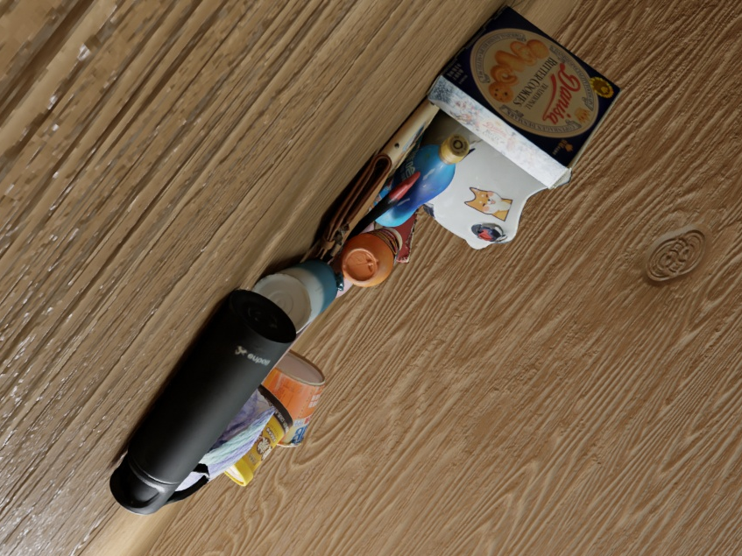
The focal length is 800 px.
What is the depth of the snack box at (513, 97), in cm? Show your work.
Edge pixels: (462, 48), (589, 141)
Real size across the view ≈ 18.7 cm
Size in the image = √((589 − 462)² + (141 − 48)²) = 157 px
Depth = focal length × real size / size in the image = 800 × 18.7 / 157 = 95.3 cm
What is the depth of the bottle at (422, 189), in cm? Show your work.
Edge pixels: (464, 135), (377, 226)
Real size across the view ≈ 16.4 cm
Size in the image = √((464 − 377)² + (226 − 135)²) = 126 px
Depth = focal length × real size / size in the image = 800 × 16.4 / 126 = 104.1 cm
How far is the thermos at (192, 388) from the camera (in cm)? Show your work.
Edge pixels: (267, 300), (135, 513)
Real size across the view ≈ 23.4 cm
Size in the image = √((267 − 135)² + (513 − 300)²) = 251 px
Depth = focal length × real size / size in the image = 800 × 23.4 / 251 = 74.6 cm
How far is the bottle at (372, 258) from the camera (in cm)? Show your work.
Edge pixels: (336, 260), (396, 260)
Real size across the view ≈ 7.7 cm
Size in the image = 396 − 336 = 60 px
Depth = focal length × real size / size in the image = 800 × 7.7 / 60 = 102.7 cm
